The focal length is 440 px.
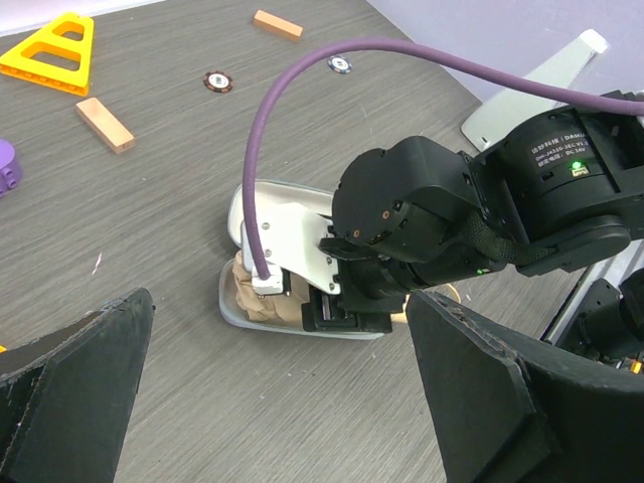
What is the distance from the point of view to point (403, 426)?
43.2 cm

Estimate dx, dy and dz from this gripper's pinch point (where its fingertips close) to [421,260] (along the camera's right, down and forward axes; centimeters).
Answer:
(7.1, -0.8, 11.4)

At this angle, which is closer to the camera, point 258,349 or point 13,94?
point 258,349

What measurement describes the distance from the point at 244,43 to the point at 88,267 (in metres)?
0.416

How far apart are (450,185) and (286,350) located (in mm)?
263

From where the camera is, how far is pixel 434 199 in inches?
9.02

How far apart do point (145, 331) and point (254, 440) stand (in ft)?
0.926

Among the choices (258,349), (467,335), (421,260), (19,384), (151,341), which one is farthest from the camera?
(258,349)

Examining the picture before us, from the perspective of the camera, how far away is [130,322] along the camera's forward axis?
0.401 ft

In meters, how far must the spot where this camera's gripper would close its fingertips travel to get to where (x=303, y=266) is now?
0.152

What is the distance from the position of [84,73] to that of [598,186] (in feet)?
1.734

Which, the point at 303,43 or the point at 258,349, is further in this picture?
the point at 303,43

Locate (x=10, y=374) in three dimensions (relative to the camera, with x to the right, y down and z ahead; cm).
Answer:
(-5.5, 2.4, 7.3)

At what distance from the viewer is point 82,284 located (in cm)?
39.3

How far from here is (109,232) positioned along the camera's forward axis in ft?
1.400

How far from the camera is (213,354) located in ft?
1.324

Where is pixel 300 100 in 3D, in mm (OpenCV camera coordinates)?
(-32, -203, 622)

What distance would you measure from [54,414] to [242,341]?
344 millimetres

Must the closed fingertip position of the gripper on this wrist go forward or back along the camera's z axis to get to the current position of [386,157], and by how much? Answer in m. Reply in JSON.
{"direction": "forward", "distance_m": 0.092}

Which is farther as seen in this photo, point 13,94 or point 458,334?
point 13,94

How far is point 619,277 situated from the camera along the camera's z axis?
0.658 m

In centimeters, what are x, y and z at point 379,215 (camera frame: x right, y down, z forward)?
(3.1, -1.4, 23.4)

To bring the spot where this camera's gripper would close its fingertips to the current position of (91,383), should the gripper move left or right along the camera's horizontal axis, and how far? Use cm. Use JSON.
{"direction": "left", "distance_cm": 4.1}

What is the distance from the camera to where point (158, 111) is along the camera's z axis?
0.526 m

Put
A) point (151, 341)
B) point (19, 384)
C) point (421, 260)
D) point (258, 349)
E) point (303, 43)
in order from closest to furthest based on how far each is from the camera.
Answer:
point (19, 384) → point (421, 260) → point (151, 341) → point (258, 349) → point (303, 43)

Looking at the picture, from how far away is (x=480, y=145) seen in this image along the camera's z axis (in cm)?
69.8

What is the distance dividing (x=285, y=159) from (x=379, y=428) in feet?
1.086
